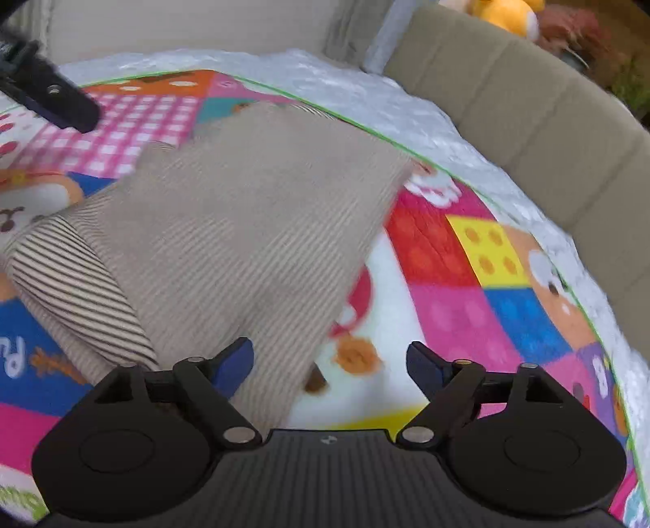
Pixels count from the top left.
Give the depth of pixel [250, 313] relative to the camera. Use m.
0.152 m
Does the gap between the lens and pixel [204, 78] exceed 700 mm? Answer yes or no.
no
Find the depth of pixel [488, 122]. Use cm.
58.1 cm
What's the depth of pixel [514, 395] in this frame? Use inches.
2.6 in
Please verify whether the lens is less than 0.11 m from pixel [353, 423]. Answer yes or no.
no
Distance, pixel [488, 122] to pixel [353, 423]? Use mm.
714 mm
